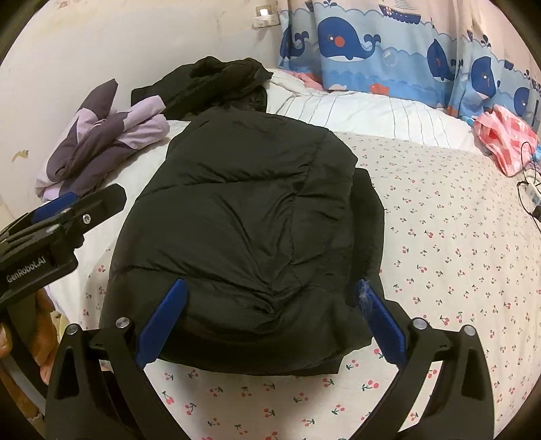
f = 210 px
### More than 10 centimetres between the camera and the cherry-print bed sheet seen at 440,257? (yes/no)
yes

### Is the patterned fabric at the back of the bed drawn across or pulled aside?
drawn across

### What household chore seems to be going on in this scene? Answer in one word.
folding

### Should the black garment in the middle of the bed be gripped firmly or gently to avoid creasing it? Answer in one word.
gently

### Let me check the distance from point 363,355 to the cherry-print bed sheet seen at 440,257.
My estimate is 20.8 centimetres.

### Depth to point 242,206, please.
About 17.5 centimetres from the camera.

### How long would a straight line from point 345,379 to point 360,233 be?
Best guess: 17.2 centimetres.

